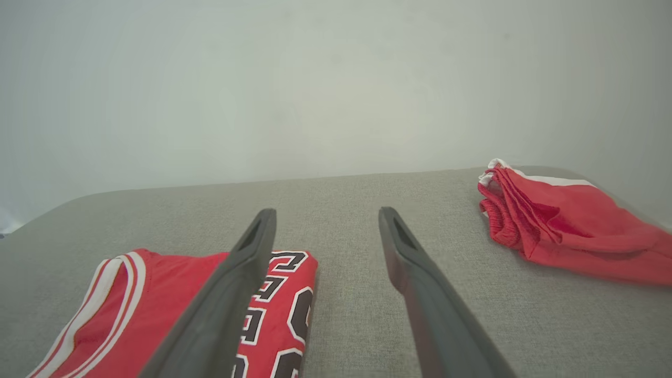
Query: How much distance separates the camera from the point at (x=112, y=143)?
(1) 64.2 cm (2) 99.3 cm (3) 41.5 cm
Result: 1
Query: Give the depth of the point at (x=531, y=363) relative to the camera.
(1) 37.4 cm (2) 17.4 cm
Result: 2
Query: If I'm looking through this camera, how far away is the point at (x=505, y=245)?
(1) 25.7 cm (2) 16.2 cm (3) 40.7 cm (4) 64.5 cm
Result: 1
